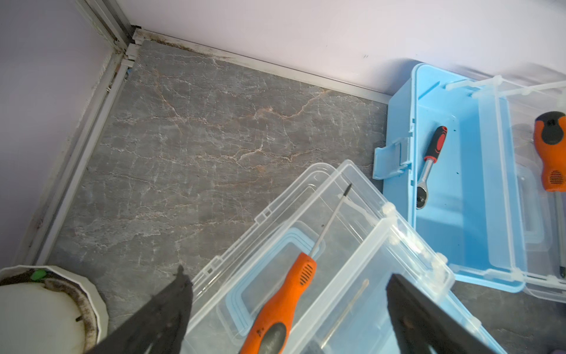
tool tip to the ratchet @ 429,165: 32.8 cm
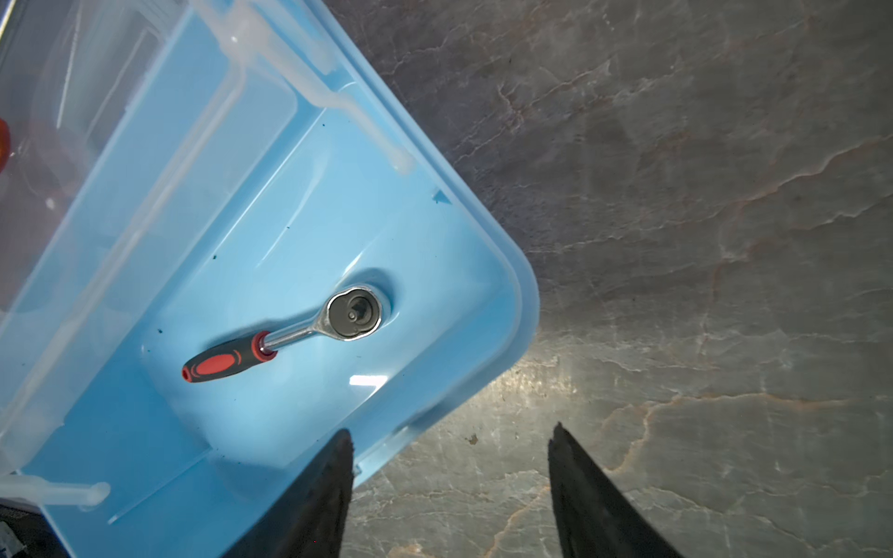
tool tip to the ratchet wrench @ 289,333: 13.5 cm
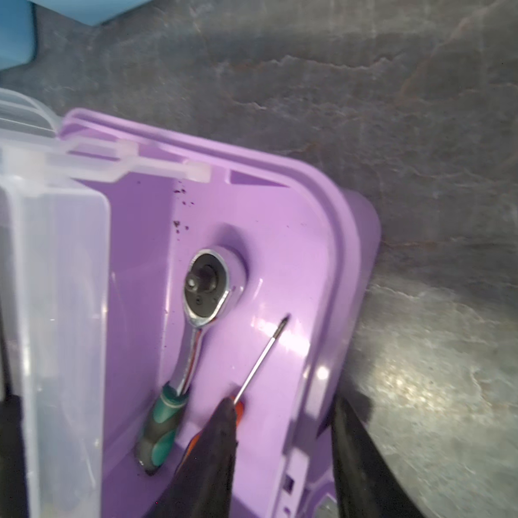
tool tip to the ratchet @ 207,288: 7.4 cm
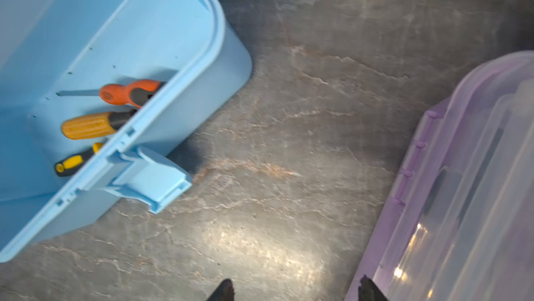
tool tip to the light-blue toolbox @ 82,79: 29.7 cm
